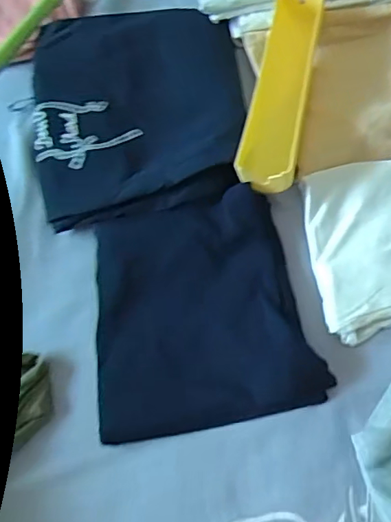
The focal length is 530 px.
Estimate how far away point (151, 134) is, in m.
0.588
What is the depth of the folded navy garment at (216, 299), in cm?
50.3
